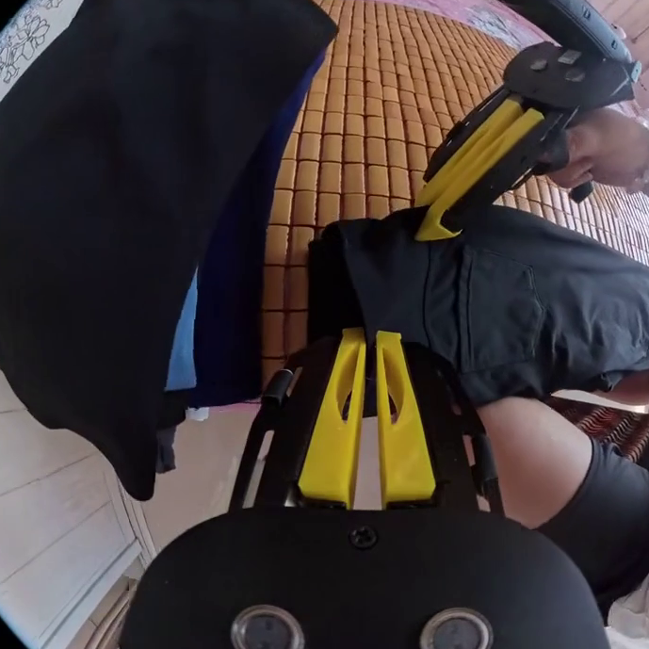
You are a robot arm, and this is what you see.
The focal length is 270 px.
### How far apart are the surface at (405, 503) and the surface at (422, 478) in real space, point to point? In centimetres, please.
It comes to 0.8 centimetres.

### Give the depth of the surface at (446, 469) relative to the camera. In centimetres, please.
Depth: 5.9 centimetres.

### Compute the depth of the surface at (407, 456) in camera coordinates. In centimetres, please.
6.5 centimetres, roughly.

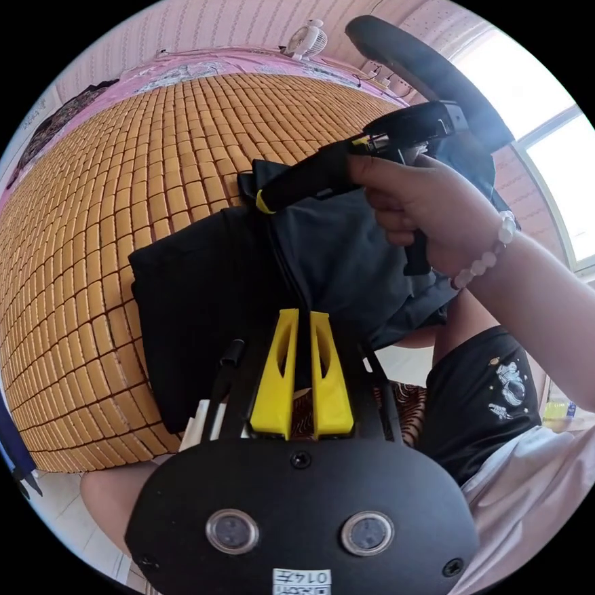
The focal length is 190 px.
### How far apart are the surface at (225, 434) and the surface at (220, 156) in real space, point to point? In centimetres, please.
It comes to 31.1 centimetres.

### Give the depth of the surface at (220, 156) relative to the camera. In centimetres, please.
Depth: 22.0 centimetres.

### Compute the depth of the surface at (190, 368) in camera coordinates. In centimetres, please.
14.9 centimetres, roughly.

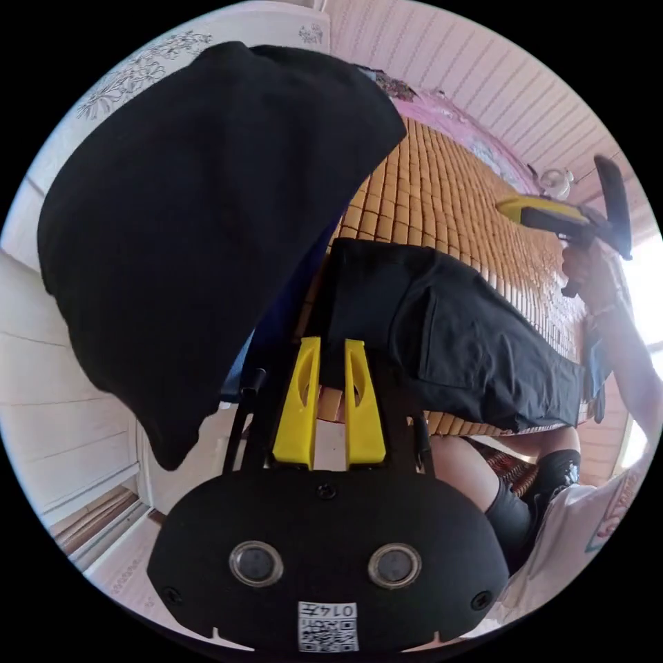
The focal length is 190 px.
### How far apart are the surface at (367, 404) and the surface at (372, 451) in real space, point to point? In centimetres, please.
It comes to 2.1 centimetres.

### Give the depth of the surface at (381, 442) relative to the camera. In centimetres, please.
Depth: 6.5 centimetres.

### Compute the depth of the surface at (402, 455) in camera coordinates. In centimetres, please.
6.0 centimetres, roughly.

